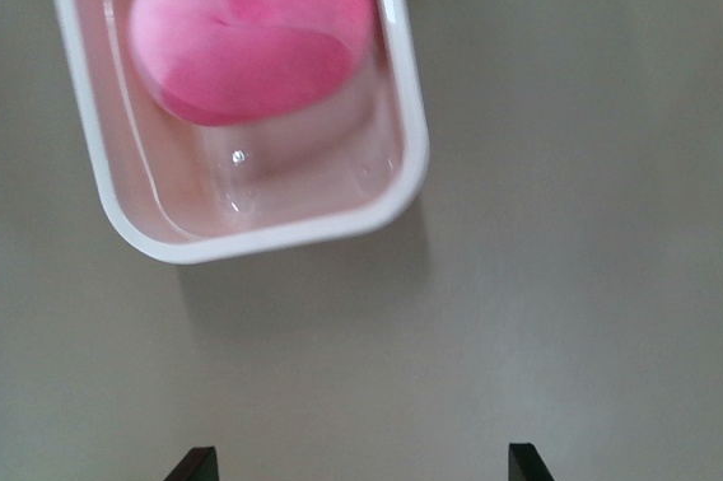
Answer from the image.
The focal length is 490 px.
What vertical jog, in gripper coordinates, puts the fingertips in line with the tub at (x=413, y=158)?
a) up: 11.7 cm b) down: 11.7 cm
a
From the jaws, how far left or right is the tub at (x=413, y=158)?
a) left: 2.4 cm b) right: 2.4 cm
b
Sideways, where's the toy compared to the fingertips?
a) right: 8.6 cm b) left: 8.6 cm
b
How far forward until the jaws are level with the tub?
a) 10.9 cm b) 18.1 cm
b
